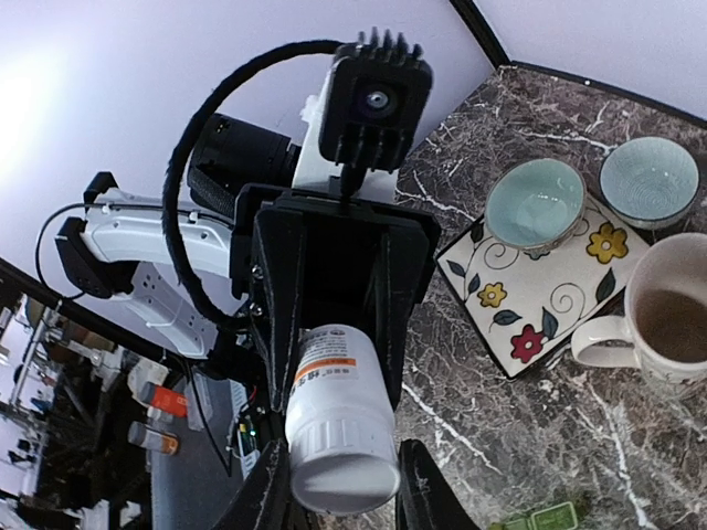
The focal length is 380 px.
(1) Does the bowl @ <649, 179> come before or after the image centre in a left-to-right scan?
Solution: after
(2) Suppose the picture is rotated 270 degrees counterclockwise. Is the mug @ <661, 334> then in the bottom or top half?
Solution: bottom
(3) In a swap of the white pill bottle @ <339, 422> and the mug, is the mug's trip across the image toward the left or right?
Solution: left
